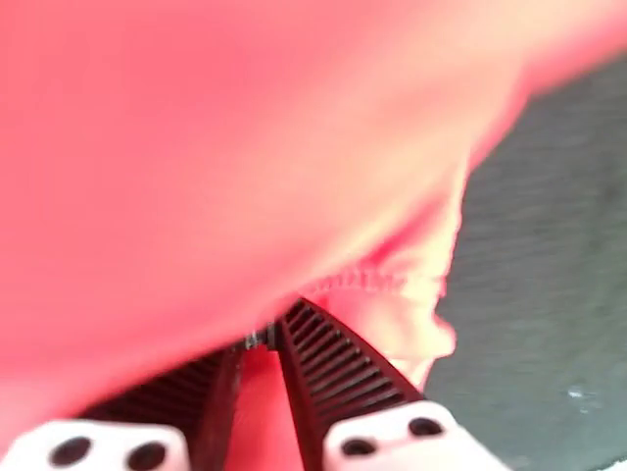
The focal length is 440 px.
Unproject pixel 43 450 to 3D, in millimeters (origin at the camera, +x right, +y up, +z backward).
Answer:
(-39, -33, -66)

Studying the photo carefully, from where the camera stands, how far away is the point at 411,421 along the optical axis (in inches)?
2.99

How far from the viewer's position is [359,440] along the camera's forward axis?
0.239 feet

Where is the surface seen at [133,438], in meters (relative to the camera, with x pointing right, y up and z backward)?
(-0.026, -0.032, -0.069)

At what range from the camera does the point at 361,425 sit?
0.075 m

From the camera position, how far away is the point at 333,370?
0.092 m

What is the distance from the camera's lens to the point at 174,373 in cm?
8.9

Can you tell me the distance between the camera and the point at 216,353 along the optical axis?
0.322ft

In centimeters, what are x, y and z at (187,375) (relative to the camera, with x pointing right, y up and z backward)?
(-2.3, -2.9, -8.9)

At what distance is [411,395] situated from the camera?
0.084 m

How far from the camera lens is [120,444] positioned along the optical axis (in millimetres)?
68

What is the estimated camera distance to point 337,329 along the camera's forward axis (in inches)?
4.13
